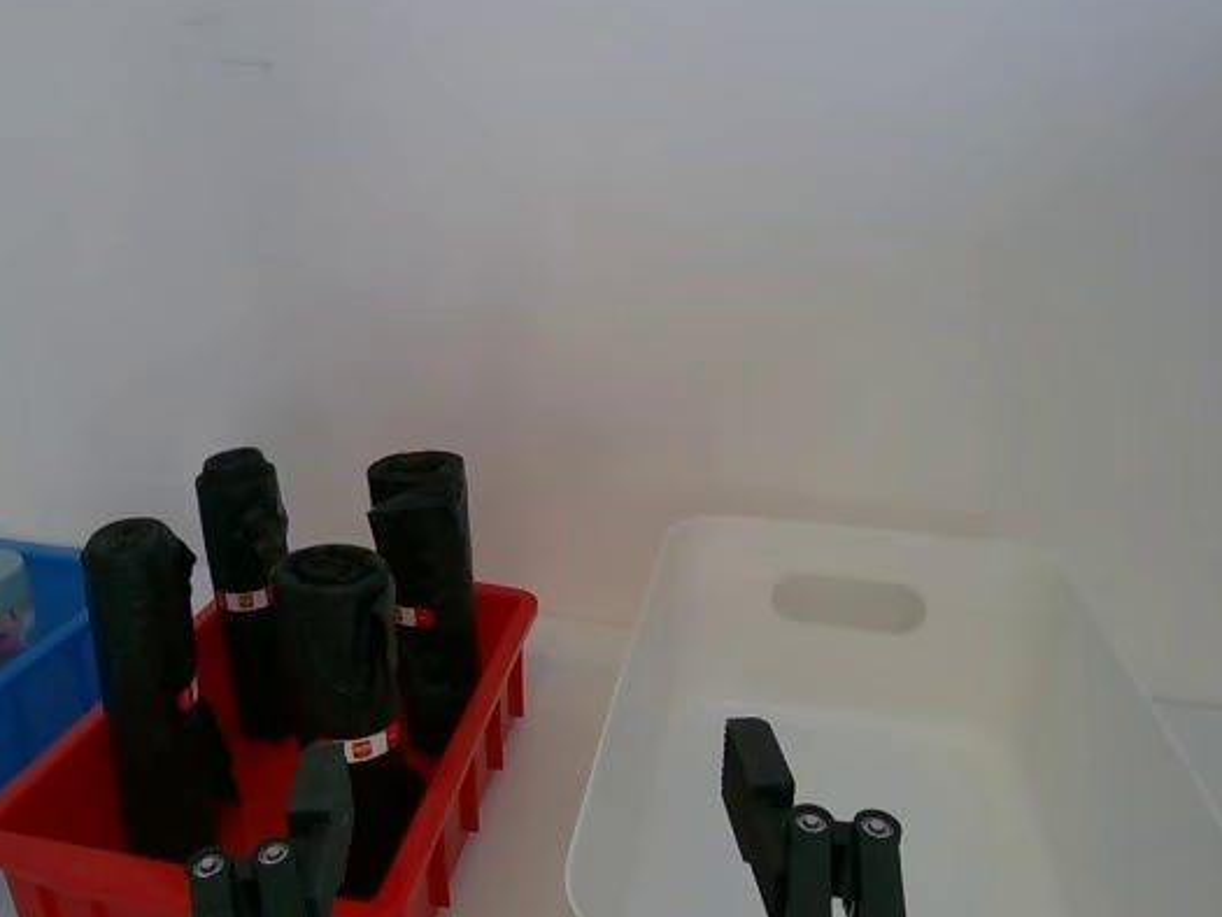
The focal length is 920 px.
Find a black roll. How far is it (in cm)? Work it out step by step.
Pixel: (175, 773)
Opposite edges: (104, 698), (193, 682)
Size in the image = sqrt((193 - 104)^2 + (698 - 682)^2) = 90 px
True size: about 3.6 cm
Distance = focal length * true size / size in the image = 920 * 3.6 / 90 = 36.8 cm
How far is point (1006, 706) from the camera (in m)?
0.462
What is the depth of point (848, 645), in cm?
49.8
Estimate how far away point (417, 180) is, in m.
0.542
